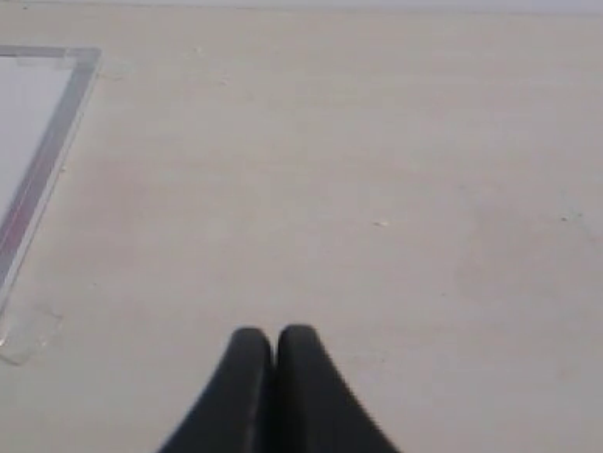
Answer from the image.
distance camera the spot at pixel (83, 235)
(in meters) 0.40
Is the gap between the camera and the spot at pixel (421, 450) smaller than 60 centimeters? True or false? true
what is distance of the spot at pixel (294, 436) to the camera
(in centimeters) 9
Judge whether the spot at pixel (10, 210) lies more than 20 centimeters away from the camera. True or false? true
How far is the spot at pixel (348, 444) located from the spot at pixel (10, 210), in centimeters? 34
